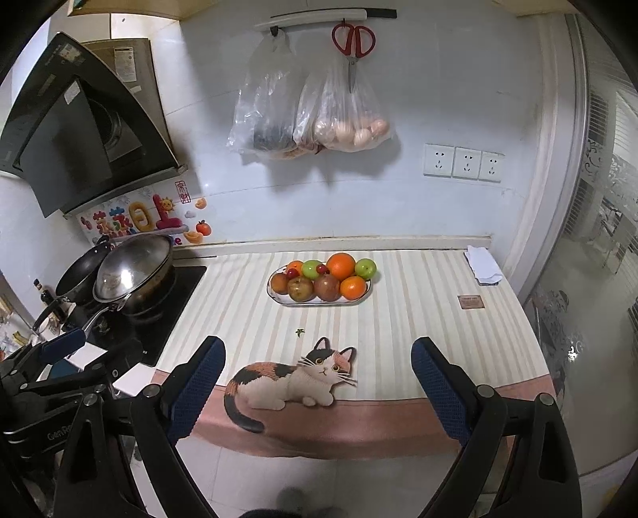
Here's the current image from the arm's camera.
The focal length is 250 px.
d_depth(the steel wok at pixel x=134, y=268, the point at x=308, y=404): 127 millimetres
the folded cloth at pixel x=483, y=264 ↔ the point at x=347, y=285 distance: 441 millimetres
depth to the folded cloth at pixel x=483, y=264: 629 millimetres
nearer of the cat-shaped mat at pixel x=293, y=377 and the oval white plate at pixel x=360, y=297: The cat-shaped mat
